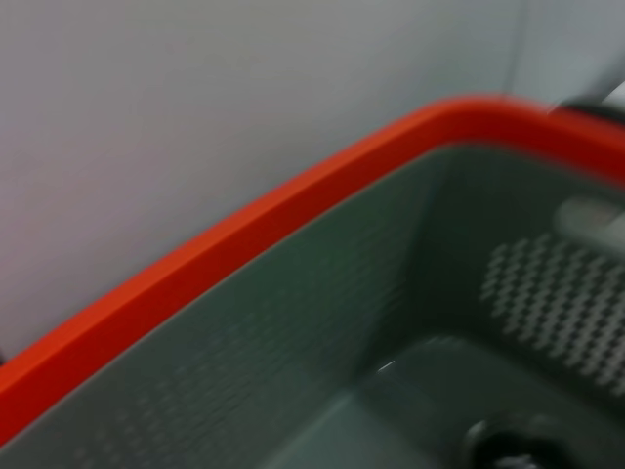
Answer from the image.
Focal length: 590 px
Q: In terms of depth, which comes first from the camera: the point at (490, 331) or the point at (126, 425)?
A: The point at (126, 425)
